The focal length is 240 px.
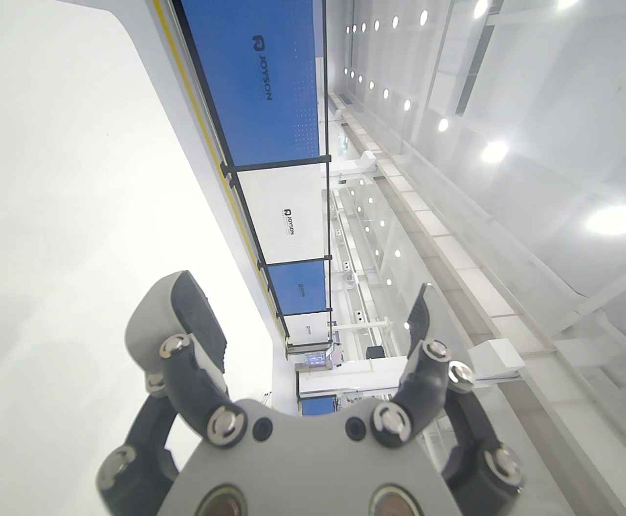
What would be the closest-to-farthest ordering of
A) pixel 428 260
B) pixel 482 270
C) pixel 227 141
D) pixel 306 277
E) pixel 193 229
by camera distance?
pixel 193 229, pixel 227 141, pixel 306 277, pixel 482 270, pixel 428 260

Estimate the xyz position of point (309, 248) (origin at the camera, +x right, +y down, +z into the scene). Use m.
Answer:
(0.015, -0.299, 2.766)

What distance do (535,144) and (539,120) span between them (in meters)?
0.274

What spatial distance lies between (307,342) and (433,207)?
3.763m

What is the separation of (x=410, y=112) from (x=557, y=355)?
5.192m

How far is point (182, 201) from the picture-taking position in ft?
1.248

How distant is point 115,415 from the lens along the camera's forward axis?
0.218 meters

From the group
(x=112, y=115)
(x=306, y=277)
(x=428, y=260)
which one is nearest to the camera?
(x=112, y=115)

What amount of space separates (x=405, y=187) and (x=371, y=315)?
10.908 ft

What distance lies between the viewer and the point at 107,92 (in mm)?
242

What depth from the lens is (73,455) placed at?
6.74 inches

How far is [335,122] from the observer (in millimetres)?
7270

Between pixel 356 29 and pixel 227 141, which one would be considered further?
pixel 356 29

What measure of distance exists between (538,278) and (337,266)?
4.297 meters

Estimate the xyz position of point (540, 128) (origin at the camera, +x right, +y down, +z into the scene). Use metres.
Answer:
(2.842, -1.780, 2.588)

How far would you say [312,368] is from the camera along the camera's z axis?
469.1 cm

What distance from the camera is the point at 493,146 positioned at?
3.230 meters

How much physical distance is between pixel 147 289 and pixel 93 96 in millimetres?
217

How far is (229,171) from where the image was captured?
6.871 feet

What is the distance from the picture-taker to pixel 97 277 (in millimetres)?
215

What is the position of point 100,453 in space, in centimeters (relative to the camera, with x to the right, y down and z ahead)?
(-19.5, 16.9, 19.6)

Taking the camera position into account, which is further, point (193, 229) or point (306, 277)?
point (306, 277)

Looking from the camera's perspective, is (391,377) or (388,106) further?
(388,106)
